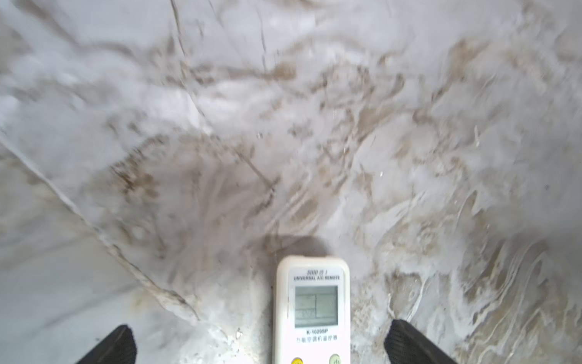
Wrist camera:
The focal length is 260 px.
[INFO] the spot at (505, 75) range from camera (inches): 11
[INFO] measured distance the spot at (525, 218) to the spot at (7, 20) (inches): 17
[INFO] 3D dist the spot at (236, 239) to the spot at (25, 142) (inches): 5
[INFO] depth offset the spot at (525, 218) relative to the spot at (165, 61) (inches): 4
[INFO] depth of the spot at (7, 20) (inches): 5
[INFO] measured depth of the spot at (25, 142) (inches): 5
[INFO] the spot at (73, 146) to the spot at (165, 61) straight line (inches): 3
[INFO] the spot at (236, 239) depth (inches): 7
